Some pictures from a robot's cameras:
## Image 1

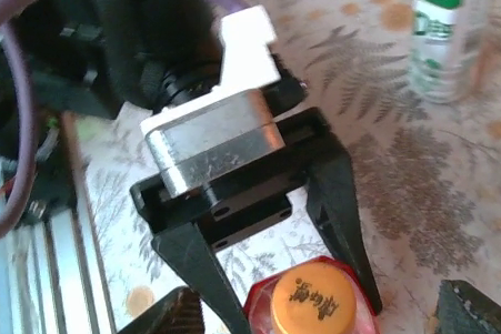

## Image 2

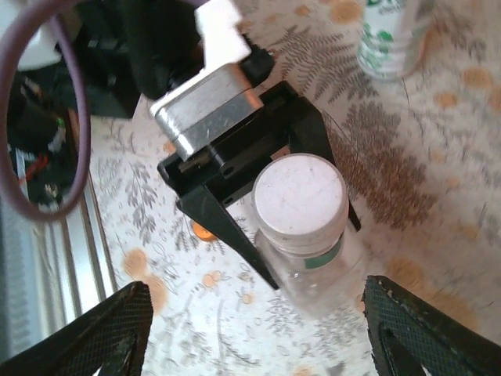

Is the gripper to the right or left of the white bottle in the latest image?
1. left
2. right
1. left
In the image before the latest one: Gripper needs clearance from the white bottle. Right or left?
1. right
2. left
2. left
